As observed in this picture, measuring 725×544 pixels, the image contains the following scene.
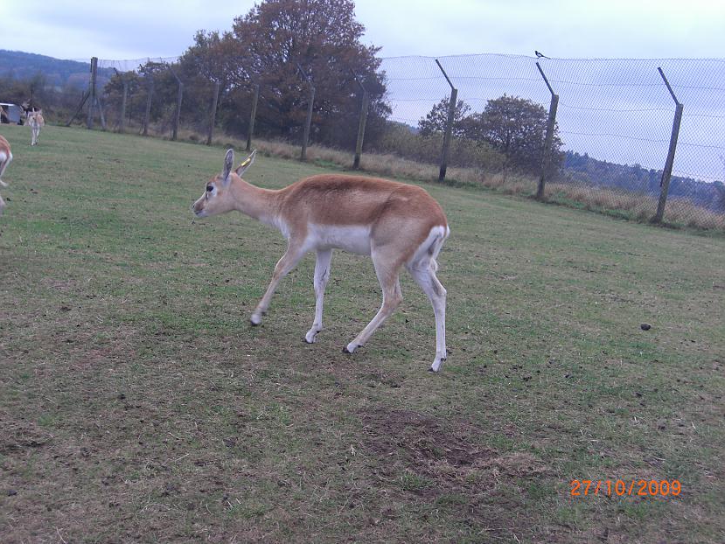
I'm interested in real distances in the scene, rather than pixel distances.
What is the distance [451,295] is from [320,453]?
3416mm

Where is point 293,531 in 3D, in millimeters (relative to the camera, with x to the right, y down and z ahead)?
(-276, 1035, 2728)

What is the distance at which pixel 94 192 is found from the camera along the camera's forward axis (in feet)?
32.3

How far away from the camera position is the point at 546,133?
15.7 meters

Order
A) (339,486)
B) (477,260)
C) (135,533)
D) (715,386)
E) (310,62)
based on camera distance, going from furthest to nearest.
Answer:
1. (310,62)
2. (477,260)
3. (715,386)
4. (339,486)
5. (135,533)

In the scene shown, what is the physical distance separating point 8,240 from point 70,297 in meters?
1.93

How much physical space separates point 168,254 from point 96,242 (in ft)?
2.49

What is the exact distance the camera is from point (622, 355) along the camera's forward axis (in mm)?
5154

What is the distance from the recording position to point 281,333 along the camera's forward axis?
5.03 metres

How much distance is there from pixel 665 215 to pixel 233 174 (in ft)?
36.2

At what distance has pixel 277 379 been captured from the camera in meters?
4.19

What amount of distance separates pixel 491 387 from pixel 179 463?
2082 millimetres

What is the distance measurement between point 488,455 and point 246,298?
9.32ft

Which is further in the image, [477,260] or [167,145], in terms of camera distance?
[167,145]

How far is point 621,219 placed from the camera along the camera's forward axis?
14.5 metres

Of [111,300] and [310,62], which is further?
[310,62]

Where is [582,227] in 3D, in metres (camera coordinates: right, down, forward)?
(3.98, -0.80, 12.34)

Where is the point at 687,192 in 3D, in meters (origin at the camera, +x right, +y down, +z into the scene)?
(6.45, -1.57, 13.56)

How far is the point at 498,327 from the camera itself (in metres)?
5.64

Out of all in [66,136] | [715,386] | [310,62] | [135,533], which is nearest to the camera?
[135,533]

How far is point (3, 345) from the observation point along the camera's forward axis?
415cm

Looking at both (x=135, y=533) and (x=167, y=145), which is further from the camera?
(x=167, y=145)

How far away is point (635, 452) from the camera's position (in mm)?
3626
